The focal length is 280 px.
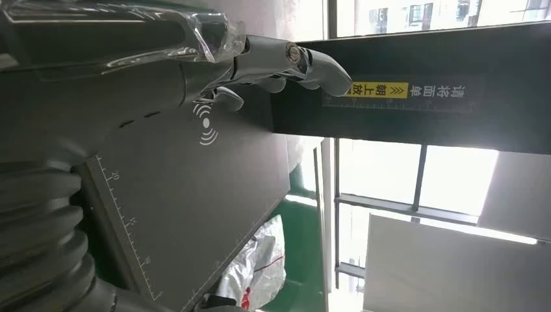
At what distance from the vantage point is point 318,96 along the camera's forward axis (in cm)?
42.6

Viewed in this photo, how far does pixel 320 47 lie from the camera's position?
1.310ft
